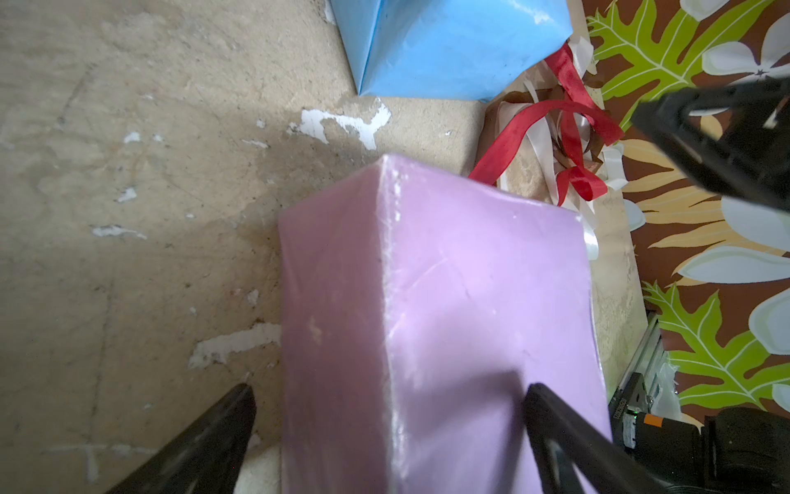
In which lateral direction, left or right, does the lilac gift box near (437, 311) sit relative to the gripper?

right

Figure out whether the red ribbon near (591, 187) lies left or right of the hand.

right

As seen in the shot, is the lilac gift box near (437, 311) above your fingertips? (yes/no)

yes

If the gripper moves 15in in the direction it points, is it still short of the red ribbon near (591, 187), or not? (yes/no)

no

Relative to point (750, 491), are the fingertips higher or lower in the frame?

higher

